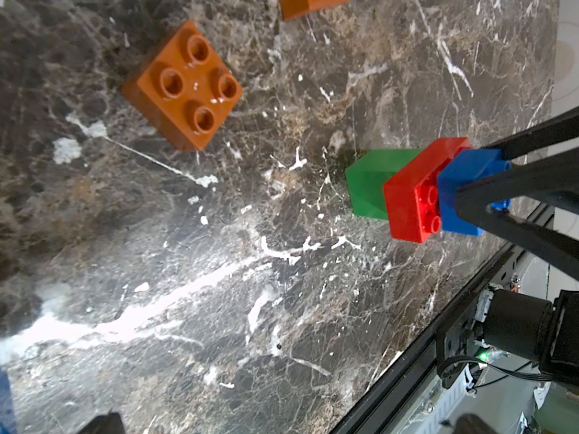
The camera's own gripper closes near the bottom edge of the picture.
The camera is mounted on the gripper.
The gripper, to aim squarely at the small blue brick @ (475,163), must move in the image up.
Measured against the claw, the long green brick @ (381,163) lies right.
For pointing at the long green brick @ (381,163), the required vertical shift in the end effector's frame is up.
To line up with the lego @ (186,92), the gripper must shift left.
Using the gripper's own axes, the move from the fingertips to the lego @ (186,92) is 3.6 cm to the left, 7.3 cm up and 7.7 cm forward.
